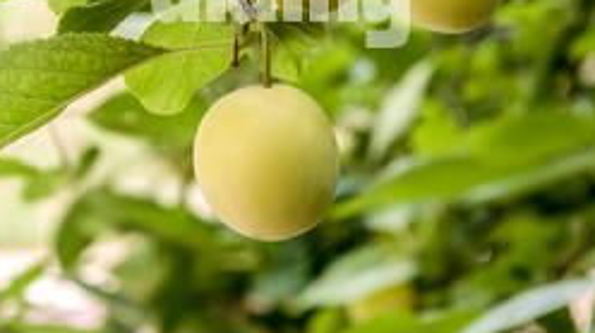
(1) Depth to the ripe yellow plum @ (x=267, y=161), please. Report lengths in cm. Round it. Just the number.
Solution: 33
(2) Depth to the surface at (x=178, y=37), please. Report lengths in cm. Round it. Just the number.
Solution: 34
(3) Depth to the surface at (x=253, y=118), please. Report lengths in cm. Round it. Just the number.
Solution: 33
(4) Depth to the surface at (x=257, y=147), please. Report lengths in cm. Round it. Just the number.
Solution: 33
